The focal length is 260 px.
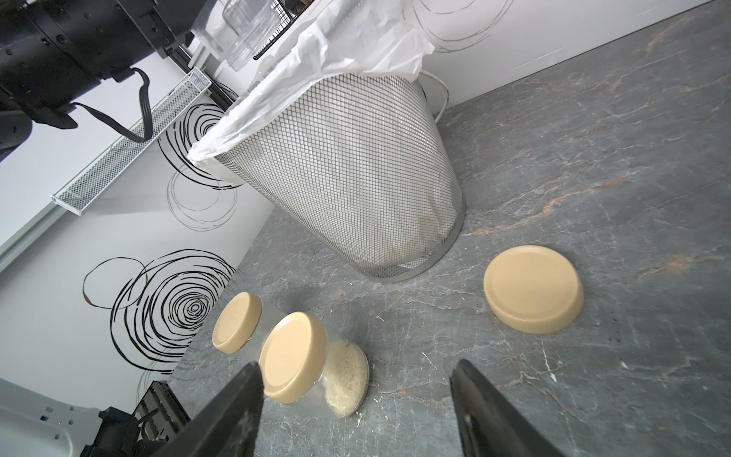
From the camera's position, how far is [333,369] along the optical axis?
0.929 ft

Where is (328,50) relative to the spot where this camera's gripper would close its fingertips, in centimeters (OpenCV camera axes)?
(-2.2, -16.9, 8.7)

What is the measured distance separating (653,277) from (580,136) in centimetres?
19.3

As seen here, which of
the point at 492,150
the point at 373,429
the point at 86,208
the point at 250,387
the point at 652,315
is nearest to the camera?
the point at 250,387

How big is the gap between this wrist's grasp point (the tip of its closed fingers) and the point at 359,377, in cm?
23.5

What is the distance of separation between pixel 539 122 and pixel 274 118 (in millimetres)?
398

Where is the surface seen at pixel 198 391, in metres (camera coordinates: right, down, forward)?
(-0.330, 0.316, 0.528)

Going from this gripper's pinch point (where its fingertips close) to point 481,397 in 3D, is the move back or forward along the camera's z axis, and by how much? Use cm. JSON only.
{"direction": "back", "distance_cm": 2.1}

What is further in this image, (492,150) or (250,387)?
(492,150)

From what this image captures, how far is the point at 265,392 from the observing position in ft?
0.841

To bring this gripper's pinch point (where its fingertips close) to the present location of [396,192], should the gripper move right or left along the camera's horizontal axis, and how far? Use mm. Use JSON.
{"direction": "right", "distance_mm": 41}

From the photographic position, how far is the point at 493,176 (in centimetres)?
38.2

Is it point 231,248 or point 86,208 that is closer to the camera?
point 86,208

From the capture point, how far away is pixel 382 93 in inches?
8.87

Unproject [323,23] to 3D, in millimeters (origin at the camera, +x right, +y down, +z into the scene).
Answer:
(-24, -131, 176)

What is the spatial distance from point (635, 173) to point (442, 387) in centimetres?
29.3

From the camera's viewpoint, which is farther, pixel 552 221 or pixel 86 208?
pixel 86 208

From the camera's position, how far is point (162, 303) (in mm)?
698

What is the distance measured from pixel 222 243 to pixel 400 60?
78.6 centimetres

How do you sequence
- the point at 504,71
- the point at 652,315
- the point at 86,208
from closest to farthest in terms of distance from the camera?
the point at 652,315 → the point at 504,71 → the point at 86,208

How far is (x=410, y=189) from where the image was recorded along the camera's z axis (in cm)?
28.6

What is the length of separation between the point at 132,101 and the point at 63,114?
59.6 cm

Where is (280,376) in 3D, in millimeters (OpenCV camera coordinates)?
(-78, 139, 256)

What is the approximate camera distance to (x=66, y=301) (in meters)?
0.574

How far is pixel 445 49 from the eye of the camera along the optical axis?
0.522m

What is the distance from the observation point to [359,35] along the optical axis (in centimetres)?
19.5

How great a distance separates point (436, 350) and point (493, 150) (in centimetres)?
30.5
